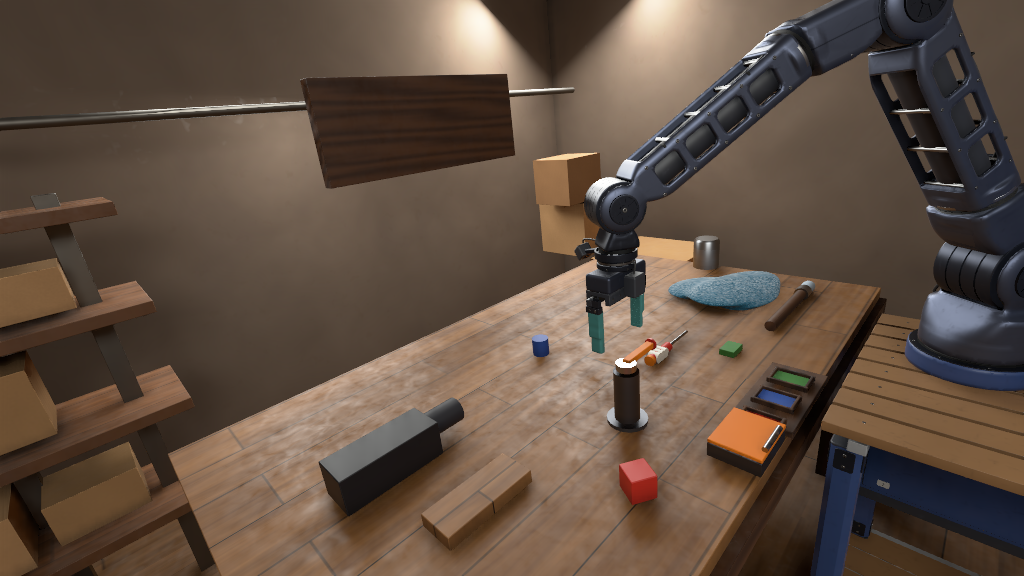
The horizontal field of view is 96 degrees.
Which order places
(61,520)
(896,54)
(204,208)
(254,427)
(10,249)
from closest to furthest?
(896,54) < (254,427) < (61,520) < (10,249) < (204,208)

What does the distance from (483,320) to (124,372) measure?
1.114 m

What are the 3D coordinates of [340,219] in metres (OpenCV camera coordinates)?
(-0.928, -0.371, 2.498)

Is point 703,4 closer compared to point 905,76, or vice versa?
point 905,76

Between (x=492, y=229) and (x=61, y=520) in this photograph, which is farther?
(x=492, y=229)

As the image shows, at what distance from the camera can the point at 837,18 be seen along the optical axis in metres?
0.649

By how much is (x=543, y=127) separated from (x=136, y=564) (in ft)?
10.758

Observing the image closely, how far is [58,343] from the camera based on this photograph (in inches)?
70.72

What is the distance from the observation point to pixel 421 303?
116.75 inches

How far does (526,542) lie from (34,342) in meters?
1.307

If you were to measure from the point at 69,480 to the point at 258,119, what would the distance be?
1.564 metres

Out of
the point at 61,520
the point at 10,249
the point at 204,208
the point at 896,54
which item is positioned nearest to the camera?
the point at 896,54

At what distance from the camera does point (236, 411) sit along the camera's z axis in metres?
2.295

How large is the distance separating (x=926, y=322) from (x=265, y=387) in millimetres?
2590

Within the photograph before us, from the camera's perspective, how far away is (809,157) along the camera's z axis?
2449mm

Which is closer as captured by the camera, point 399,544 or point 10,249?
point 399,544

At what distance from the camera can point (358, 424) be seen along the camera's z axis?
112.5cm

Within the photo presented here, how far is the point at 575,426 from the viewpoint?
1030mm

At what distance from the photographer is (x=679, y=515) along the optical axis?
779 millimetres

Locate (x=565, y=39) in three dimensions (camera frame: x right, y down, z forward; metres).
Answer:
(0.378, -1.755, 3.260)

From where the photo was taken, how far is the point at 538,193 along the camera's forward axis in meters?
2.669

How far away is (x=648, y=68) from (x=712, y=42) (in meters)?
0.407

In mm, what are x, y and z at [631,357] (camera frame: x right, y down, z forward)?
(256, 149, 988)
